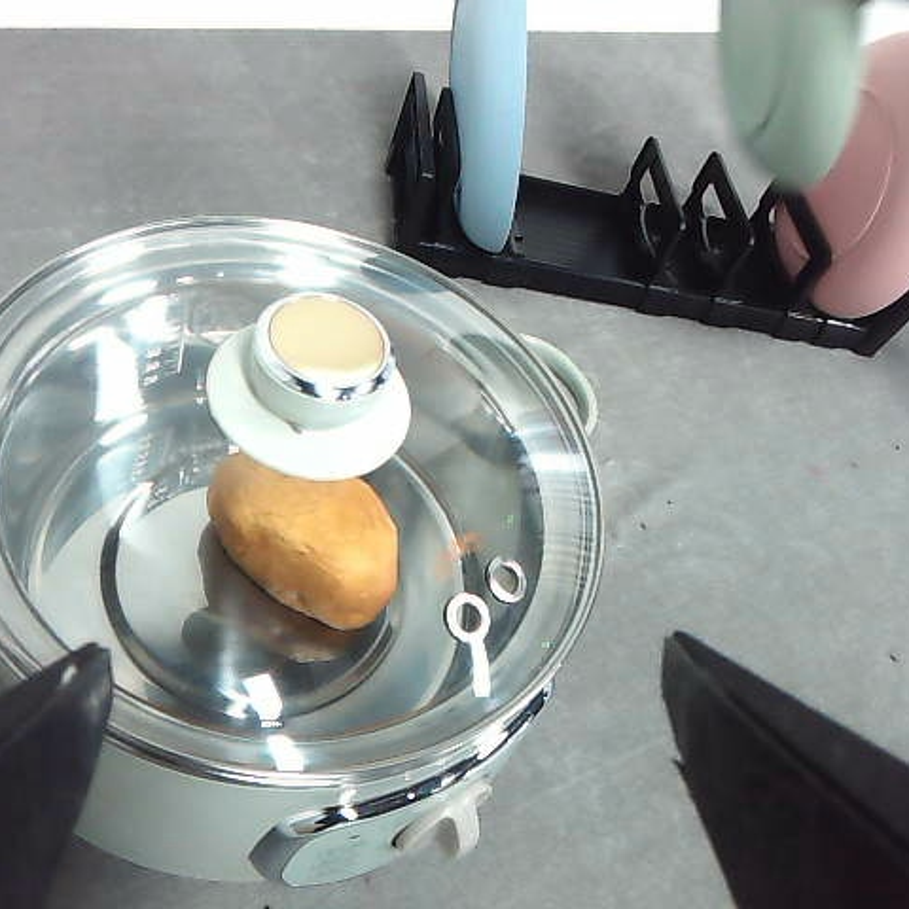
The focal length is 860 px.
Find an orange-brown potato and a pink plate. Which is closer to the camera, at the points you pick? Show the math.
Orange-brown potato: pixel (303, 540), depth ≈ 34.7 cm
Pink plate: pixel (887, 171), depth ≈ 57.2 cm
Depths: 34.7 < 57.2
Closer to the camera: orange-brown potato
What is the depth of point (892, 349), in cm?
72.6
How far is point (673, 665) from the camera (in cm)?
12.2
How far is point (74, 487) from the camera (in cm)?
37.0
